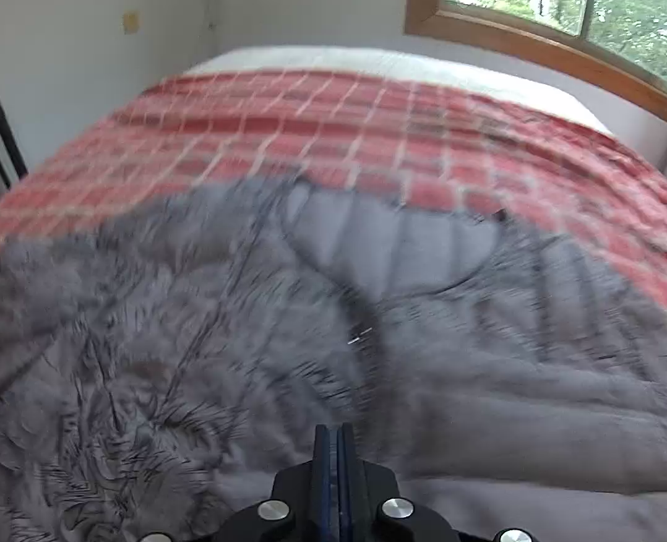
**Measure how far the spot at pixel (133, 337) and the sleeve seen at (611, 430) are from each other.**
Around 256 mm.

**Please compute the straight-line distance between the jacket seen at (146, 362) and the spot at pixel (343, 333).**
Around 102 mm.

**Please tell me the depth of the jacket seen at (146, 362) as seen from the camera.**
Around 172 mm.

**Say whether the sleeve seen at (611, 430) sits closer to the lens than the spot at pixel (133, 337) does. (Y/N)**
Y.

